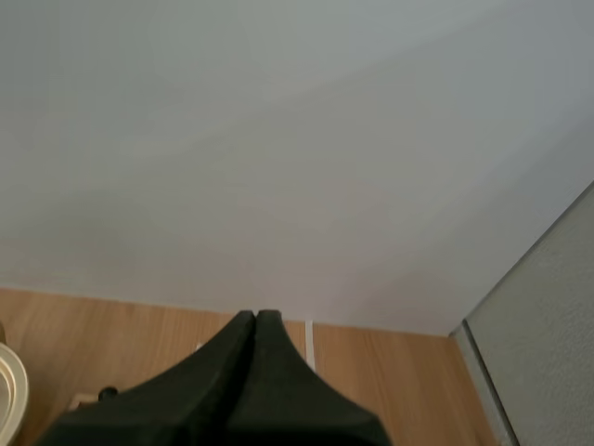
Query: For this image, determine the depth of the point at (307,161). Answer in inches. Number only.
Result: 15.0
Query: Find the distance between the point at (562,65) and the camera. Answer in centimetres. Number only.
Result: 32.2
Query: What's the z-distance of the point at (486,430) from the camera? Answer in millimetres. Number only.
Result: 520
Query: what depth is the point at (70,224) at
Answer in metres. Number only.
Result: 0.435
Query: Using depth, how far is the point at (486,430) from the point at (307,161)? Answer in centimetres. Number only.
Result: 47.3
